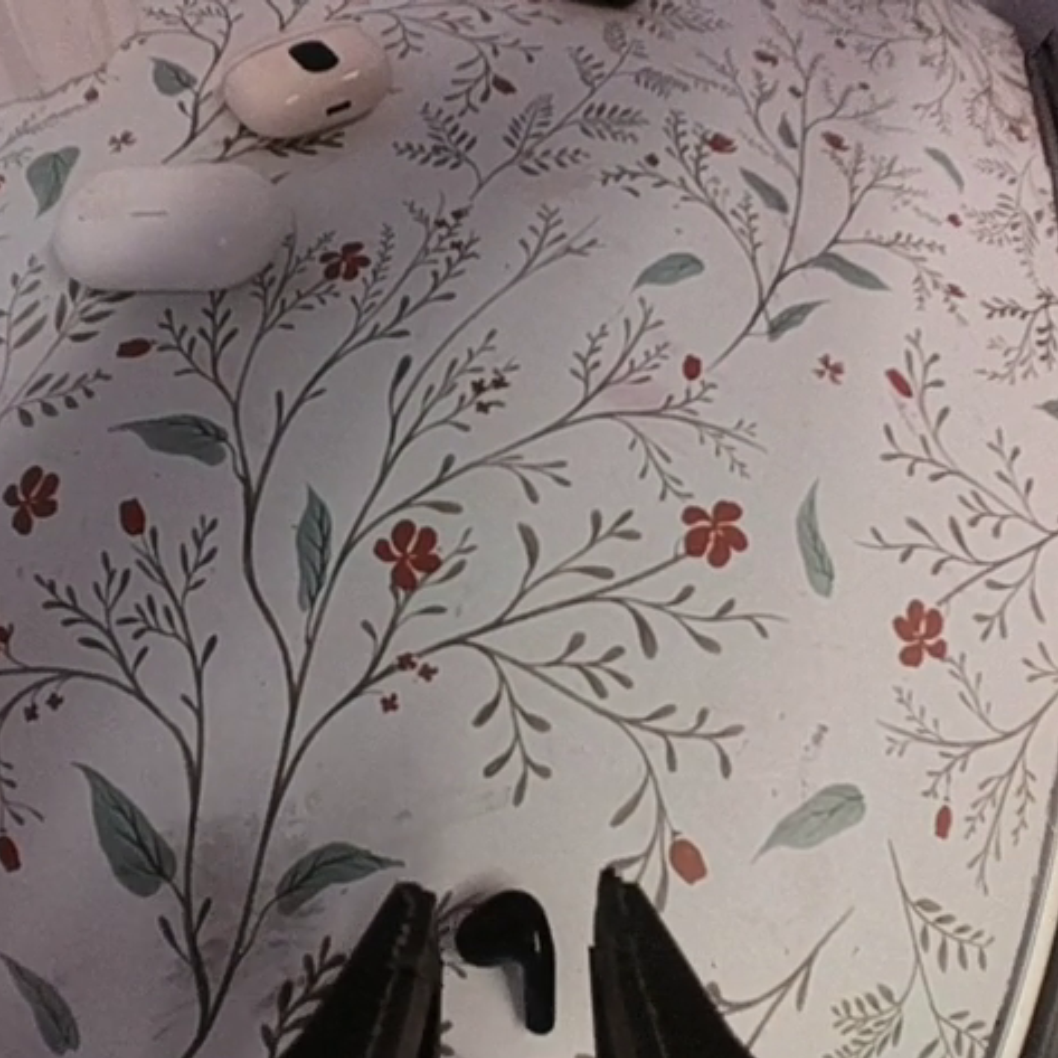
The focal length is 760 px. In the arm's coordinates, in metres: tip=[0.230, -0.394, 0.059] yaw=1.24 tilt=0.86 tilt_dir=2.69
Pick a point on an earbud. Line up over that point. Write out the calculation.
Earbud: pixel (508, 929)
Going straight down, the gripper lands at: (478, 887)
Gap right in the picture ~ 0.006 m
Gap up in the picture ~ -0.008 m
Picture right, in the arm's axes = (cos(yaw), sin(yaw)) = (cos(1.24), sin(1.24)) = (0.325, 0.946)
Picture up, in the arm's axes = (-sin(yaw), cos(yaw)) = (-0.946, 0.325)
Move = gap right * picture right + gap up * picture up = 0.006 * (0.325, 0.946) + (-0.008) * (-0.946, 0.325) = (0.010, 0.003) m
New position = tip + move = (0.230, -0.394) + (0.010, 0.003) = (0.240, -0.391) m
Distance to move = sqrt(0.010**2 + 0.003**2) = 0.010 m
Lined up to begin with (within 0.02 m)? 0.010 < 0.02, so yes
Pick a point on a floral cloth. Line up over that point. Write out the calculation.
Floral cloth: pixel (602, 508)
Going straight down, the gripper lands at: (478, 887)
Gap right in the picture ~ 0.029 m
Gap up in the picture ~ 0.086 m
Picture right, in the arm's axes = (cos(yaw), sin(yaw)) = (cos(1.24), sin(1.24)) = (0.325, 0.946)
Picture up, in the arm's axes = (-sin(yaw), cos(yaw)) = (-0.946, 0.325)
Move = gap right * picture right + gap up * picture up = 0.029 * (0.325, 0.946) + 0.086 * (-0.946, 0.325) = (-0.072, 0.055) m
New position = tip + move = (0.230, -0.394) + (-0.072, 0.055) = (0.158, -0.339) m
Distance to move = sqrt((-0.072)**2 + 0.055**2) = 0.091 m
Lined up to begin with (within 0.02 m)? 0.091 >= 0.02, so no
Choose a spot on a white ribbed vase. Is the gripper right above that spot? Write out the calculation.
White ribbed vase: pixel (12, 50)
Going straight down, the gripper lands at: (478, 887)
Gap right in the picture ~ -0.177 m
Gap up in the picture ~ 0.242 m
Picture right, in the arm's axes = (cos(yaw), sin(yaw)) = (cos(1.24), sin(1.24)) = (0.325, 0.946)
Picture up, in the arm's axes = (-sin(yaw), cos(yaw)) = (-0.946, 0.325)
Move = gap right * picture right + gap up * picture up = -0.177 * (0.325, 0.946) + 0.242 * (-0.946, 0.325) = (-0.286, -0.089) m
New position = tip + move = (0.230, -0.394) + (-0.286, -0.089) = (-0.056, -0.483) m
Distance to move = sqrt((-0.286)**2 + (-0.089)**2) = 0.300 m
Lined up (within 0.02 m)? 0.300 >= 0.02, so no
